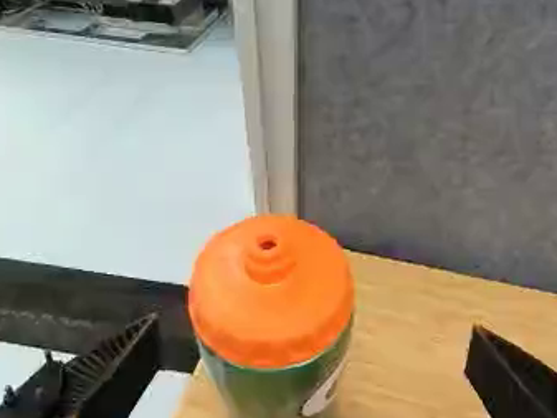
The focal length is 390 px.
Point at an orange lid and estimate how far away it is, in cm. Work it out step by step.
Pixel: (270, 299)
Opposite edges: (189, 291), (352, 291)
Size in the image = 352 − 189 = 163 px
Real size ≈ 6.7 cm
Distance from the camera = focal length × real size / size in the image = 390 × 6.7 / 163 = 16.0 cm
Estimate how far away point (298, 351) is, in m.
0.16
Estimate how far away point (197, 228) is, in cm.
140.0
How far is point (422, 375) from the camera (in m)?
0.34
